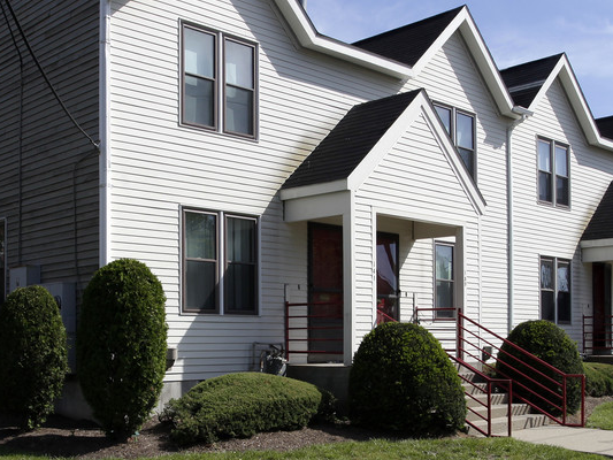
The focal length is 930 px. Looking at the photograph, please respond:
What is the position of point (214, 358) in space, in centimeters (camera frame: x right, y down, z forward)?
(-141, 197, 1458)

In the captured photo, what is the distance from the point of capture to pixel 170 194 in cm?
1433

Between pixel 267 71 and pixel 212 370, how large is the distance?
16.8 ft

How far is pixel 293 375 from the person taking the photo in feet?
48.8

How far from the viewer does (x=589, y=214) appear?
24.5 m

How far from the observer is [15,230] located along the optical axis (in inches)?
622

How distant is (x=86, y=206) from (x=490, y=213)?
1012 centimetres

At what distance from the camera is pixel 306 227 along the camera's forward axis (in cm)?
1634

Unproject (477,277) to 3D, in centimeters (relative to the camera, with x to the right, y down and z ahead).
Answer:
(312, 87, 1681)

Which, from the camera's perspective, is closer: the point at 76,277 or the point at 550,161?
the point at 76,277

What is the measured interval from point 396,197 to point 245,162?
2547 mm

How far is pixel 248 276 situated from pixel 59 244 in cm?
299

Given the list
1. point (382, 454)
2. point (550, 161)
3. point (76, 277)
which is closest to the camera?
point (382, 454)

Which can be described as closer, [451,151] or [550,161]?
[451,151]

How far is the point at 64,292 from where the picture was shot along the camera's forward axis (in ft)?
46.0

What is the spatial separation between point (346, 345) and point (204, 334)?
2195 millimetres

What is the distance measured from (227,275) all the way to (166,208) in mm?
1527

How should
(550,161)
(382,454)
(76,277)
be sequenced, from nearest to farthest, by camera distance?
1. (382,454)
2. (76,277)
3. (550,161)

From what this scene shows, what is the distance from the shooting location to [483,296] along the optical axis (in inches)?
798

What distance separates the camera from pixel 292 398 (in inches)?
494

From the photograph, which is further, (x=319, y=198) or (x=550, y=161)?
(x=550, y=161)

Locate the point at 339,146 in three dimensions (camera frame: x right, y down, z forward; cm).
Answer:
(57, -143, 1589)

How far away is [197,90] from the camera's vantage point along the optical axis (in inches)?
589
